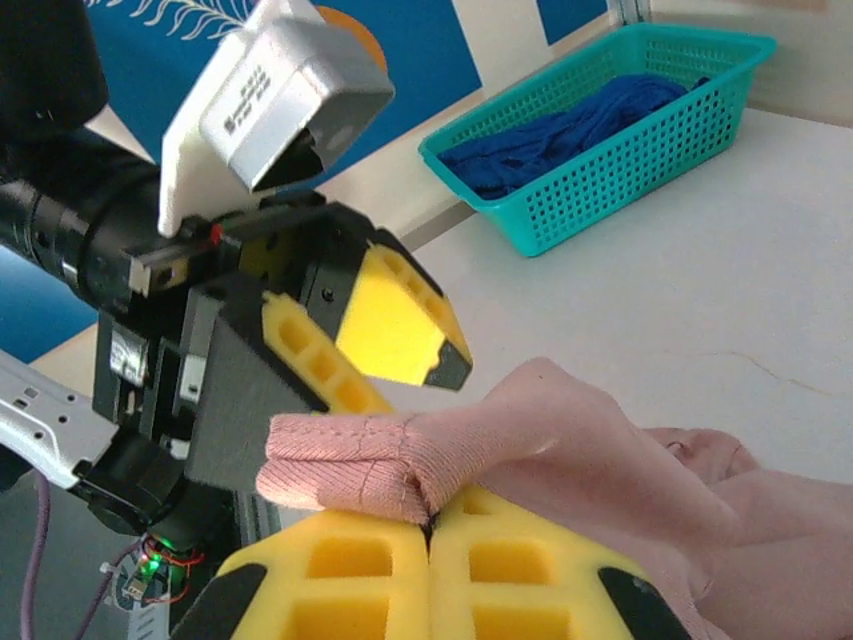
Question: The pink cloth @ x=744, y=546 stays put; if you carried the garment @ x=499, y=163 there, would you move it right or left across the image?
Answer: right

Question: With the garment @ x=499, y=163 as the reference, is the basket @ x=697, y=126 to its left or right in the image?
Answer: right

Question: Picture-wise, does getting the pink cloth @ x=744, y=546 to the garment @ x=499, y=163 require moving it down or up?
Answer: up

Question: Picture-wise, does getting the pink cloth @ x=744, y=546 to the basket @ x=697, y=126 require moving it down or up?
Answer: up

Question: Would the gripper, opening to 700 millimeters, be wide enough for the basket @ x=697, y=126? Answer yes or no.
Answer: Yes

